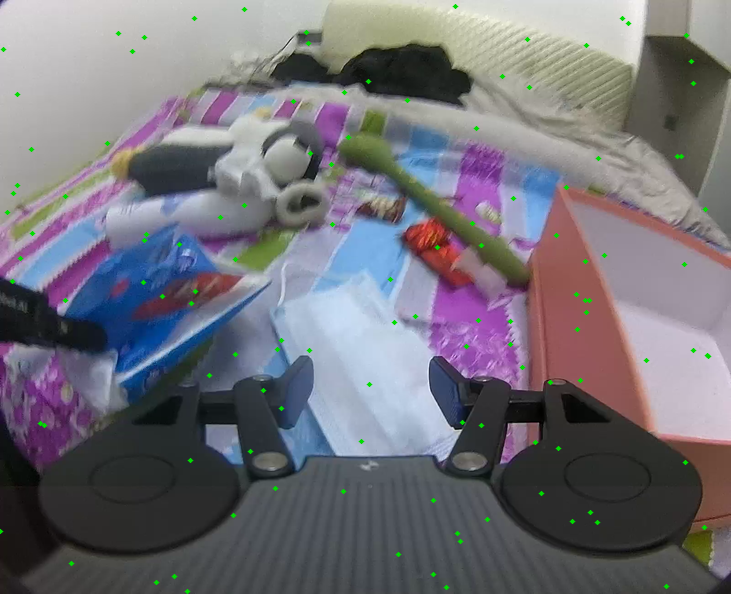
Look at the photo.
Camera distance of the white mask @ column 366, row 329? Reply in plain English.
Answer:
The depth of the white mask @ column 366, row 329 is 26.4 centimetres.
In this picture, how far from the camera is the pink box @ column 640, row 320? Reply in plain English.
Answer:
The pink box @ column 640, row 320 sits 32.4 centimetres from the camera.
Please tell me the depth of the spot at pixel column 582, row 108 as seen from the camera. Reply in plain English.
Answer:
Along the camera's viewing axis, the spot at pixel column 582, row 108 is 101.7 centimetres out.
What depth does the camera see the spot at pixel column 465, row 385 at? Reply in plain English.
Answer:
The range from the camera to the spot at pixel column 465, row 385 is 9.2 centimetres.
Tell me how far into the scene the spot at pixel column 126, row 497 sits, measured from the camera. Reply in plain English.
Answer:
The camera is separated from the spot at pixel column 126, row 497 by 3.7 centimetres.
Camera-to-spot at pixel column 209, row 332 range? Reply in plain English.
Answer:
In camera coordinates, the spot at pixel column 209, row 332 has a depth of 20.3 centimetres.
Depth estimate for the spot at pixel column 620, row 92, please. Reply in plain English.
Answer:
In camera coordinates, the spot at pixel column 620, row 92 has a depth of 132.1 centimetres.
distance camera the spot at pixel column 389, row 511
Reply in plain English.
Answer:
The spot at pixel column 389, row 511 is at a depth of 4.4 centimetres.
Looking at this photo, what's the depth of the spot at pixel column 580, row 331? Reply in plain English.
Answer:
The image puts the spot at pixel column 580, row 331 at a depth of 18.1 centimetres.
